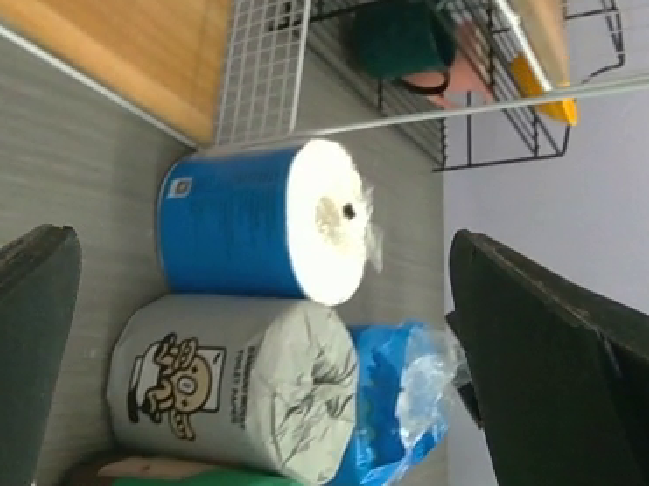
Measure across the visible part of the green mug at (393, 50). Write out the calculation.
Real size ≈ 10.2 cm
Edges: (355, 60), (451, 36)
Size in the image = √((451 - 355)² + (60 - 36)²) = 99 px
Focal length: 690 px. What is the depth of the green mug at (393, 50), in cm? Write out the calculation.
Depth = focal length · real size / size in the image = 690 · 10.2 / 99 = 71.1 cm
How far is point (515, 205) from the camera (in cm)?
95.0
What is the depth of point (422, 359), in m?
0.45
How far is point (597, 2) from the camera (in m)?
0.97
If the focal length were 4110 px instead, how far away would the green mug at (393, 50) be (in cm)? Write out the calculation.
Depth = focal length · real size / size in the image = 4110 · 10.2 / 99 = 423.5 cm
